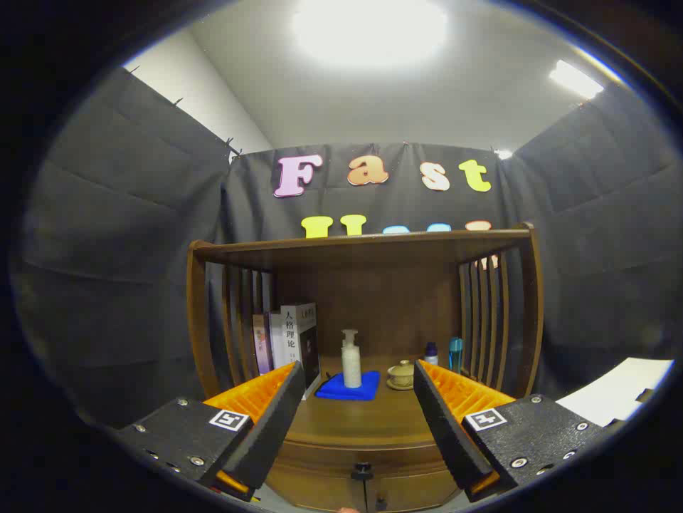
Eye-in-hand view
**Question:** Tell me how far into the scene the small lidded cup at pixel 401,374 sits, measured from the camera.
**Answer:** Looks like 18.1 inches.

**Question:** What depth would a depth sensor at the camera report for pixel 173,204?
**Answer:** About 33.9 inches.

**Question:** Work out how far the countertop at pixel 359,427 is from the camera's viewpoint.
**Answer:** It's about 12.3 inches away.

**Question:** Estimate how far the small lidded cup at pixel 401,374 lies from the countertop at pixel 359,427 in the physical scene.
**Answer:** That's roughly 7.4 inches.

